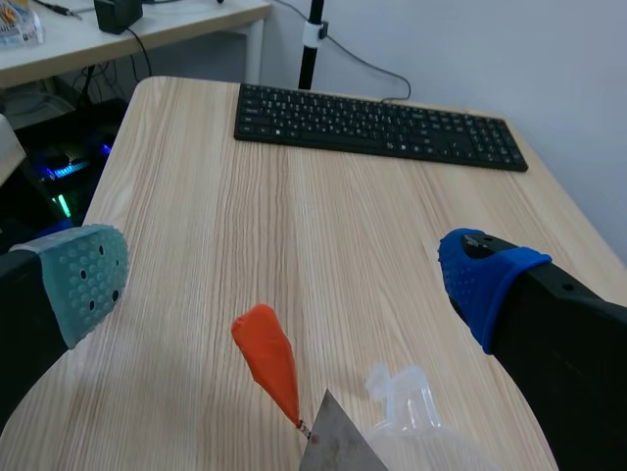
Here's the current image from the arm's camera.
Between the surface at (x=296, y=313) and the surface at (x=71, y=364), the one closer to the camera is the surface at (x=71, y=364).
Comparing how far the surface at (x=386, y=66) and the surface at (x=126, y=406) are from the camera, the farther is the surface at (x=386, y=66).
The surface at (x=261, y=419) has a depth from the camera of 0.271 m.
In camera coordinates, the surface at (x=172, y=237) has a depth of 0.365 m.
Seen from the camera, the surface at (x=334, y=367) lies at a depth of 0.307 m.
